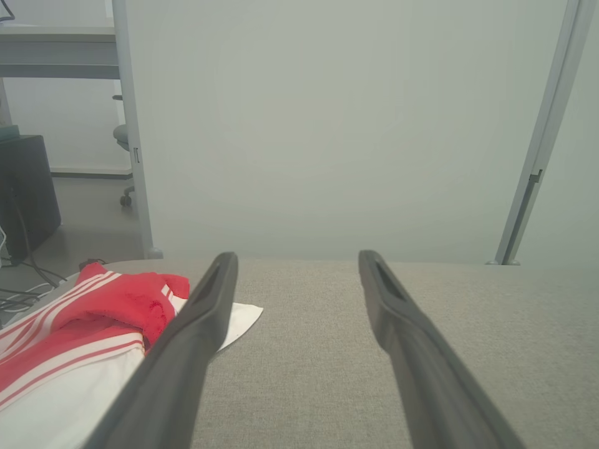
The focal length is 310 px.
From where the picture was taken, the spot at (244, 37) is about 658 millimeters away.
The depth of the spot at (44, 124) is 2595 millimeters.
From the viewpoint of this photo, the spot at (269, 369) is 276 millimeters away.
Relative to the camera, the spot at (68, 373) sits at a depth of 237 millimeters.
